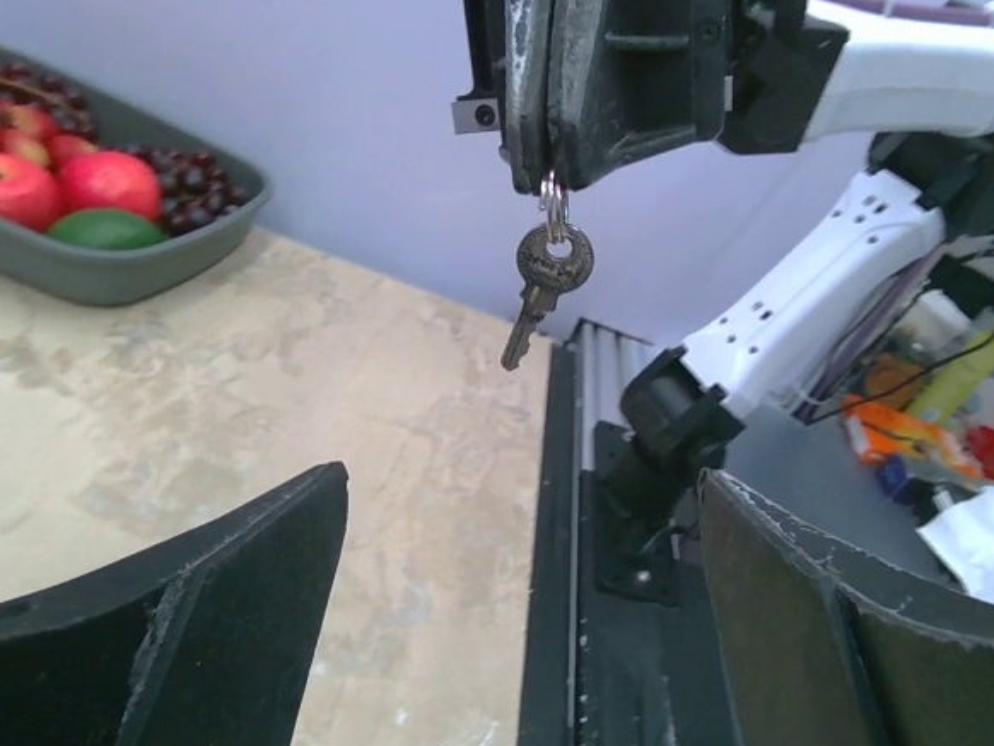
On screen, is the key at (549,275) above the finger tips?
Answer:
yes
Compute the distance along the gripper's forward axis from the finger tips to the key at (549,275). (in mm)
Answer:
20
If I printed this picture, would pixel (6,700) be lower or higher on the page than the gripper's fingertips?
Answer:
lower
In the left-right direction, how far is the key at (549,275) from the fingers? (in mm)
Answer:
7 to the right
